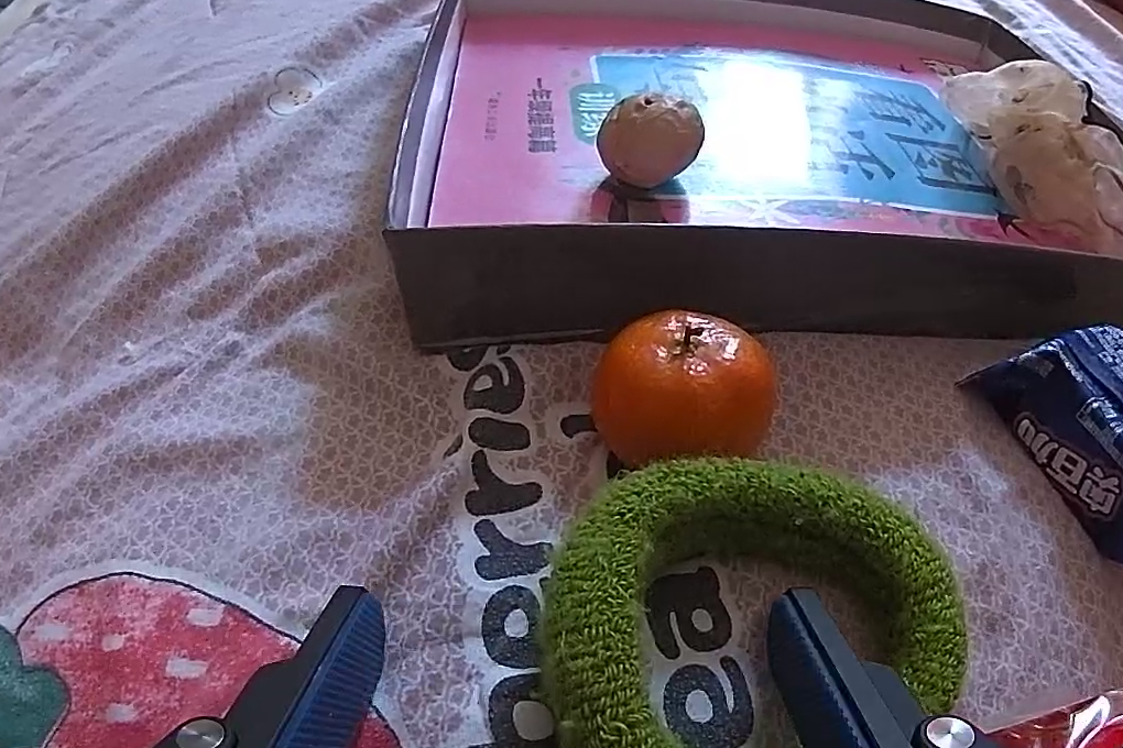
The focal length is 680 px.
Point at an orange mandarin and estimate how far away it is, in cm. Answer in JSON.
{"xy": [683, 382], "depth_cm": 13.1}
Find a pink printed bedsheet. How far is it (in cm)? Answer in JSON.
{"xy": [98, 325], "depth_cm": 16.7}
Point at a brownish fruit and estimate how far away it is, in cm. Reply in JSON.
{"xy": [650, 138], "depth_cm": 18.4}
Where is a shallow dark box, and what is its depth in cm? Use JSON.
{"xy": [814, 298], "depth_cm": 16.4}
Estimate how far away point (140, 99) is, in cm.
24.3
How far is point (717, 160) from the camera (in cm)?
21.8
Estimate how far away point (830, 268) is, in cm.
15.7
